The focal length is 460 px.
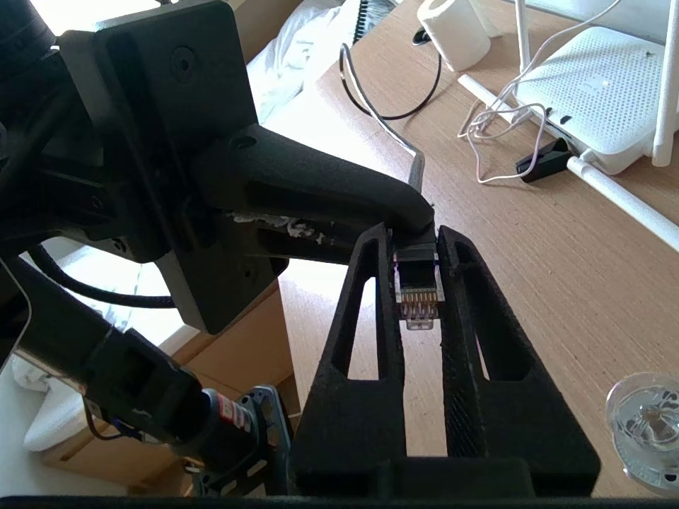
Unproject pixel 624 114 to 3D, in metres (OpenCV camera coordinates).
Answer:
(0.255, -0.125, 0.390)

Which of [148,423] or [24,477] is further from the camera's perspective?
[24,477]

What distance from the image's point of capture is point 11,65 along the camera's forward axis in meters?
0.174

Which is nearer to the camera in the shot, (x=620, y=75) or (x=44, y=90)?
(x=44, y=90)

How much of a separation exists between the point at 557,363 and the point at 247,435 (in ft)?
1.304

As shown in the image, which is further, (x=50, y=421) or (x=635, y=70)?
(x=50, y=421)

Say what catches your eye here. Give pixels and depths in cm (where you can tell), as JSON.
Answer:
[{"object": "table", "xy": [556, 283], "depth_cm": 37.1}, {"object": "ethernet cable", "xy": [420, 297]}, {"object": "router", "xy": [620, 91], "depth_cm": 40.2}]

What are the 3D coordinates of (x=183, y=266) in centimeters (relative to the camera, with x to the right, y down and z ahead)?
(-5.4, 0.4, 16.4)

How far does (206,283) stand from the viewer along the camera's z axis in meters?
0.174

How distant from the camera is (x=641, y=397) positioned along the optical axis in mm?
236

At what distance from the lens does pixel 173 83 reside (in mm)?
150

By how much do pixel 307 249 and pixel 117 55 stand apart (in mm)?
81

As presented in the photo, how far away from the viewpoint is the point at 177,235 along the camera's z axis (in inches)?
6.30

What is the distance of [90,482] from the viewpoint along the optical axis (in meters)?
1.598

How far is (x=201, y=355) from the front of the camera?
4.649 ft

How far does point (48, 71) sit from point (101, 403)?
16.23 inches

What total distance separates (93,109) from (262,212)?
0.058 metres

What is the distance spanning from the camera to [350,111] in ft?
2.711
